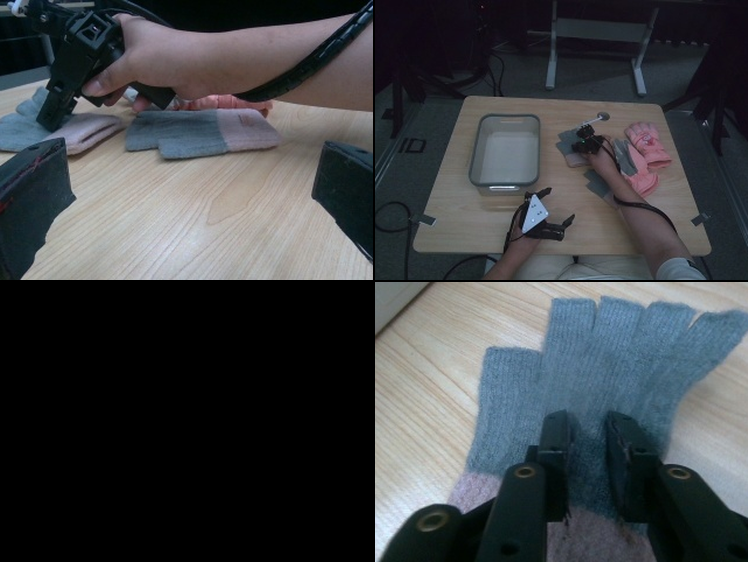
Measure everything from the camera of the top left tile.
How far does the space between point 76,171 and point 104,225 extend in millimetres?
76

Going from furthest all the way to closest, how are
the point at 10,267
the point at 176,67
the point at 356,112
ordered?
the point at 356,112 → the point at 176,67 → the point at 10,267

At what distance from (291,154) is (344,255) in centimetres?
11.0

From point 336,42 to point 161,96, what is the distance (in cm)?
15.0

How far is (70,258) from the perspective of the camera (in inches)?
5.82

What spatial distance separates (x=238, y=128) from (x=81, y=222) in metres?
0.176

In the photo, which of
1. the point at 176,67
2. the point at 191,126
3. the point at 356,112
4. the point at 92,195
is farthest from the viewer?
the point at 356,112

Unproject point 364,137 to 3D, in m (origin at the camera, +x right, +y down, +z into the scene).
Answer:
(0.187, -0.003, 0.280)

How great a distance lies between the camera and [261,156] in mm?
247

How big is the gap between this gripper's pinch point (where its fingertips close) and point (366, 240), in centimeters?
6.7

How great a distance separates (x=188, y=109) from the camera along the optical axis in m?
0.329

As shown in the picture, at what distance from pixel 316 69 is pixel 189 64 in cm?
9.9

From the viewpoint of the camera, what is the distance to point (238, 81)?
22.6cm

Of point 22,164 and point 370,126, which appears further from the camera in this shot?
point 370,126

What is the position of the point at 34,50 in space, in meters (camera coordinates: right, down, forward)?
(-1.091, -0.640, 1.728)

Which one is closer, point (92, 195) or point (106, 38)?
point (92, 195)

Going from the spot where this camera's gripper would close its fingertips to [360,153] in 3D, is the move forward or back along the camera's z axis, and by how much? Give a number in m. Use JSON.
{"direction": "back", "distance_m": 0.032}

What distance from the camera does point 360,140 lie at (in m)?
0.274

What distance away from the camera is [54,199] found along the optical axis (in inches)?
3.13

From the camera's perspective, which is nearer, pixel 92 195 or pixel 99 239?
pixel 99 239

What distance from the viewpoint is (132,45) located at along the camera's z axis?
228 mm

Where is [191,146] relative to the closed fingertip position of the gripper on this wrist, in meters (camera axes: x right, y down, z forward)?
(0.004, -0.001, 0.134)

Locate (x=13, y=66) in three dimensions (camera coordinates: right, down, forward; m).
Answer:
(-1.217, -0.521, 1.683)

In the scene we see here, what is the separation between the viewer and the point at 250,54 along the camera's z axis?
8.29 inches

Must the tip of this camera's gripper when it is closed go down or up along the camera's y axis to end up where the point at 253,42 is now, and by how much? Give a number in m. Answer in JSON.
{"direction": "up", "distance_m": 0.087}

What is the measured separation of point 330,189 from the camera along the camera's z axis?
3.46 inches

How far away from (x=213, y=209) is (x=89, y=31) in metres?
0.181
